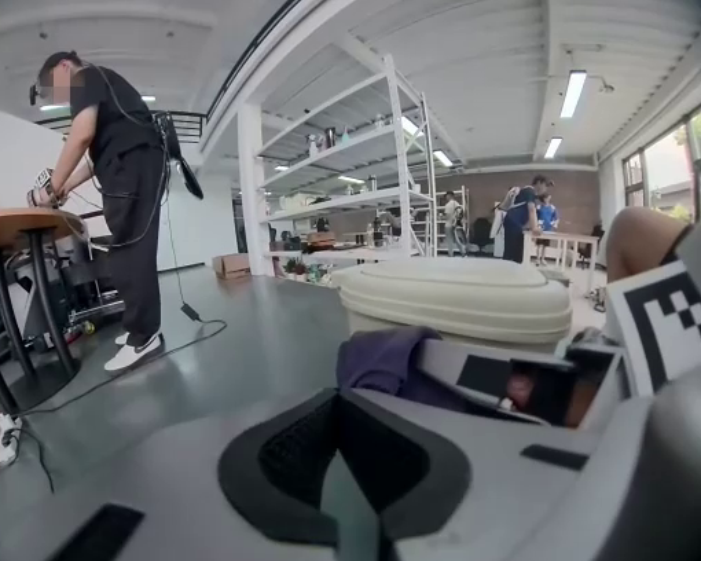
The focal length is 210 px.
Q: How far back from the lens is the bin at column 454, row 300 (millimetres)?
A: 183
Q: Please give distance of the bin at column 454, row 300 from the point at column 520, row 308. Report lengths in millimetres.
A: 59
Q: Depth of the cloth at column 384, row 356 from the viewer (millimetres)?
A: 167
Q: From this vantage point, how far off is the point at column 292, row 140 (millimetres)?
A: 1975
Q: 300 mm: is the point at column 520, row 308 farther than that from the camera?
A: No
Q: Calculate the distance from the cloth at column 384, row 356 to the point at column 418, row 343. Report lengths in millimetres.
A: 31
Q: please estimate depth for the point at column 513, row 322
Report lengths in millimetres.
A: 153
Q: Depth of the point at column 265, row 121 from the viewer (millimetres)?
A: 2706
